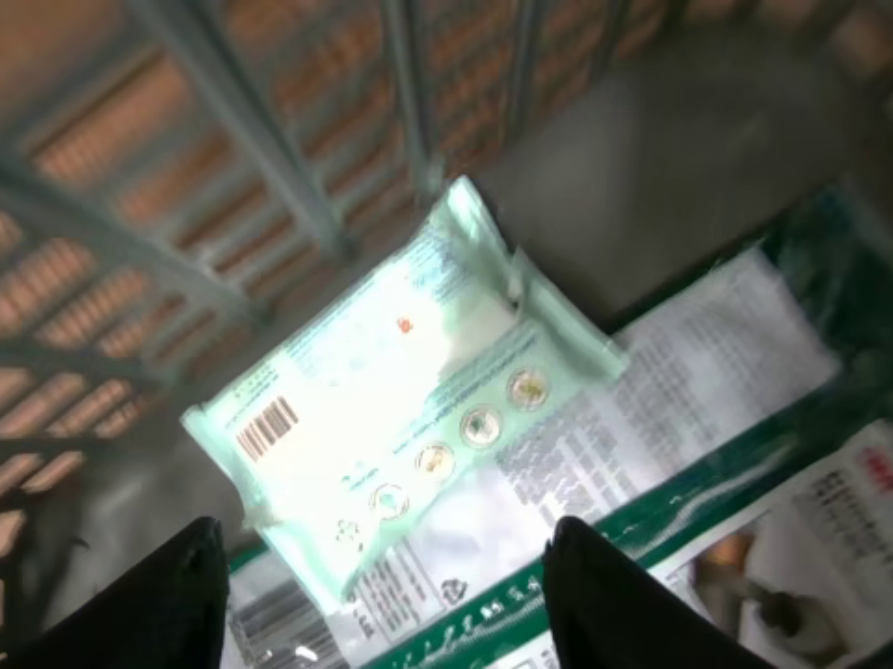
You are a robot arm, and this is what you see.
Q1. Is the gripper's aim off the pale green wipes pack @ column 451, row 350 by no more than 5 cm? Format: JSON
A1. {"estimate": true}

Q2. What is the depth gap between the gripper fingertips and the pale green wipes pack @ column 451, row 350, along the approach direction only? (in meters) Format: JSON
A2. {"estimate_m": 0.104}

